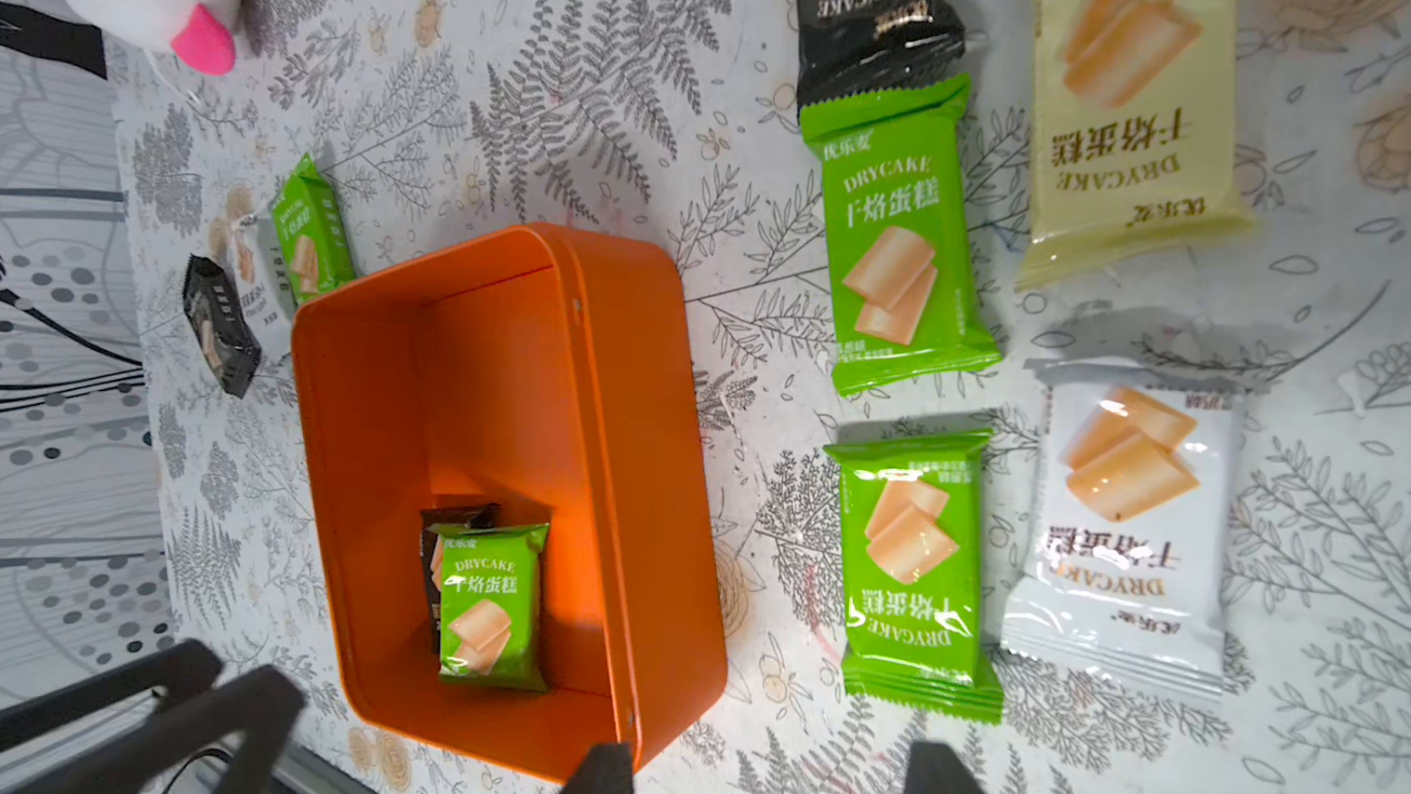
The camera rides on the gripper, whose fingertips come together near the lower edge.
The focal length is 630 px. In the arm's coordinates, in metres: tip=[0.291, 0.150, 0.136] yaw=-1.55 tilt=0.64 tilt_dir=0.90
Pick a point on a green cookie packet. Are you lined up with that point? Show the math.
Green cookie packet: pixel (910, 484)
Where the gripper would land if lowered straight down: (950, 581)
Offset right in the image ≈ -0.012 m
Offset up in the image ≈ 0.026 m
Image right, in the arm's axes = (cos(yaw), sin(yaw)) = (cos(-1.55), sin(-1.55)) = (0.021, -1.000)
Image up, in the arm's axes = (-sin(yaw), cos(yaw)) = (1.000, 0.021)
Move = offset right × image right + offset up × image up = -0.012 × (0.021, -1.000) + 0.026 × (1.000, 0.021) = (0.026, 0.013) m
Target = tip + move = (0.291, 0.150) + (0.026, 0.013) = (0.317, 0.163) m
Length of the move = √(0.026² + 0.013²) = 0.029 m
Lined up (within 0.02 m)? 0.029 ≥ 0.02, so no
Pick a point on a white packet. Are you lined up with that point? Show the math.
White packet: pixel (1114, 604)
Where the gripper would land if lowered straight down: (950, 581)
Offset right in the image ≈ 0.043 m
Offset up in the image ≈ 0.000 m
Image right, in the arm's axes = (cos(yaw), sin(yaw)) = (cos(-1.55), sin(-1.55)) = (0.021, -1.000)
Image up, in the arm's axes = (-sin(yaw), cos(yaw)) = (1.000, 0.021)
Move = offset right × image right + offset up × image up = 0.043 × (0.021, -1.000) + 0.000 × (1.000, 0.021) = (0.001, -0.043) m
Target = tip + move = (0.291, 0.150) + (0.001, -0.043) = (0.292, 0.107) m
Length of the move = √(0.001² + (-0.043)²) = 0.043 m
Lined up (within 0.02 m)? 0.043 ≥ 0.02, so no
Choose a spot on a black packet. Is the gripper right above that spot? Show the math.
Black packet: pixel (879, 19)
Where the gripper would land if lowered straight down: (950, 581)
Offset right in the image ≈ -0.022 m
Offset up in the image ≈ 0.151 m
Image right, in the arm's axes = (cos(yaw), sin(yaw)) = (cos(-1.55), sin(-1.55)) = (0.021, -1.000)
Image up, in the arm's axes = (-sin(yaw), cos(yaw)) = (1.000, 0.021)
Move = offset right × image right + offset up × image up = -0.022 × (0.021, -1.000) + 0.151 × (1.000, 0.021) = (0.151, 0.025) m
Target = tip + move = (0.291, 0.150) + (0.151, 0.025) = (0.442, 0.175) m
Length of the move = √(0.151² + 0.025²) = 0.153 m
Lined up (within 0.02 m)? 0.153 ≥ 0.02, so no
